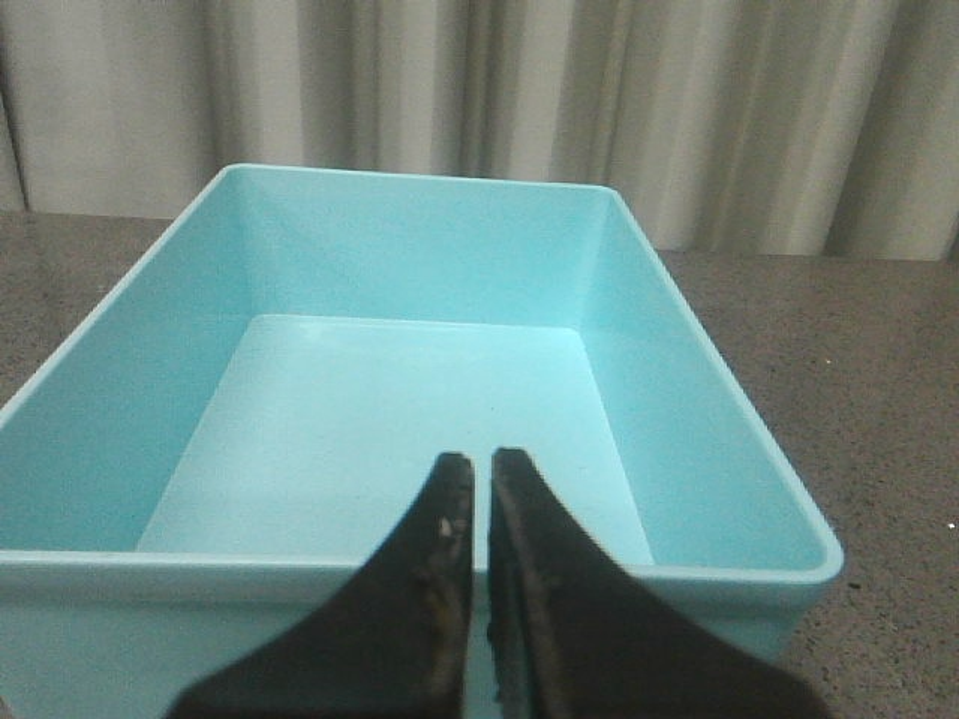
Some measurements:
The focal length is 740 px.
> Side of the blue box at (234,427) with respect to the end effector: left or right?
Left
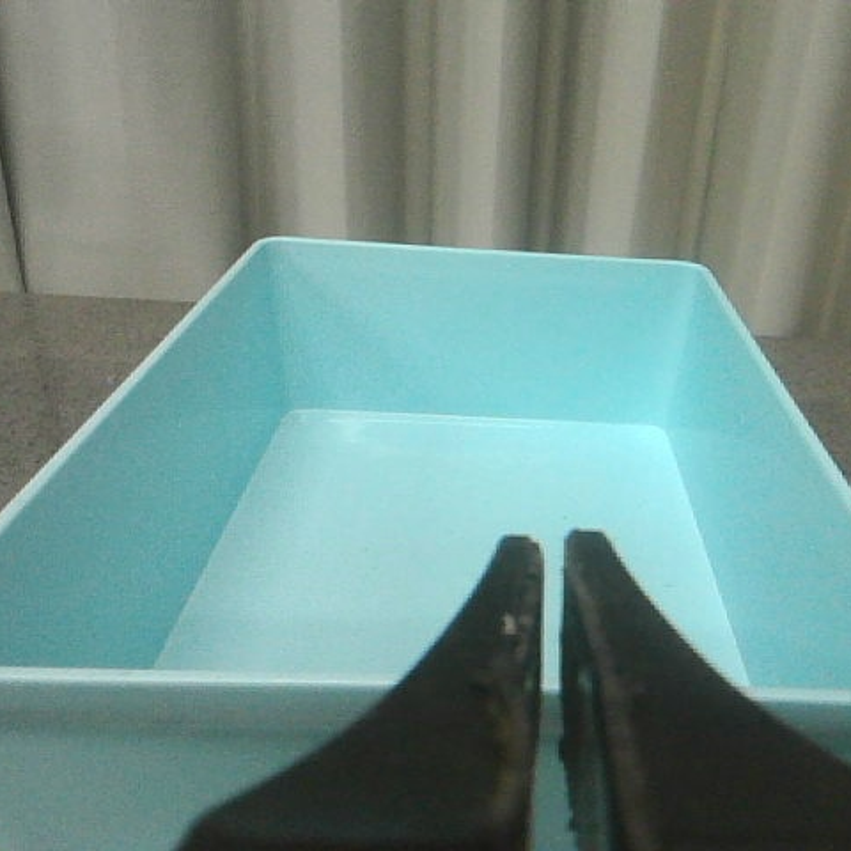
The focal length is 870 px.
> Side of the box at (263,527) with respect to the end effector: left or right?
Left
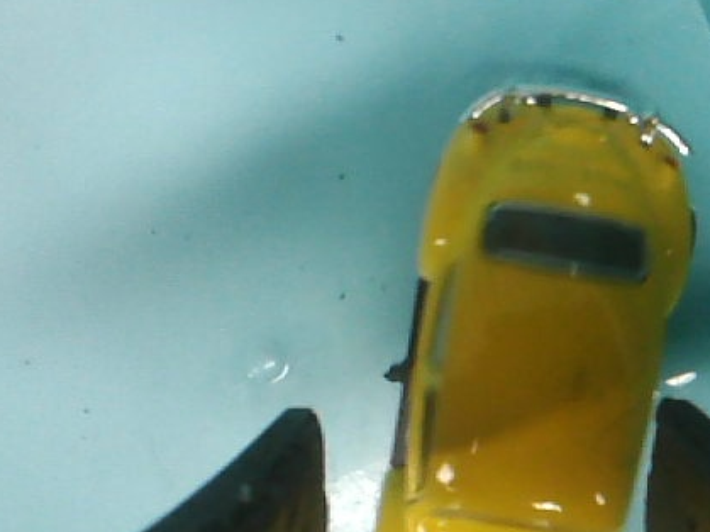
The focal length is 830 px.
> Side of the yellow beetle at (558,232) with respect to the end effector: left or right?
Right
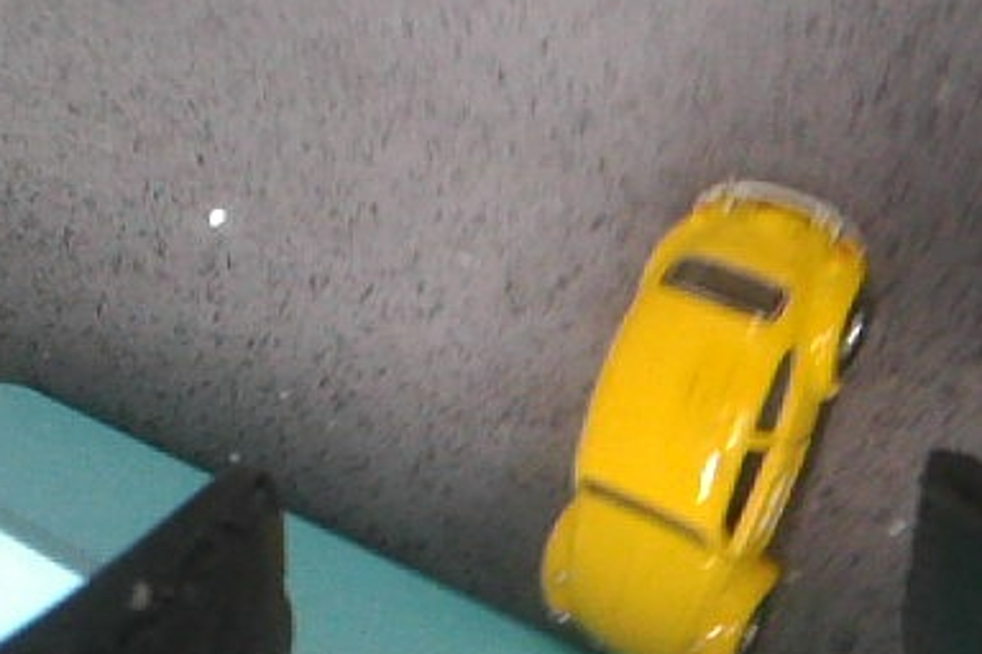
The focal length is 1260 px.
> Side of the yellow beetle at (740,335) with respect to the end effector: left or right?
Right
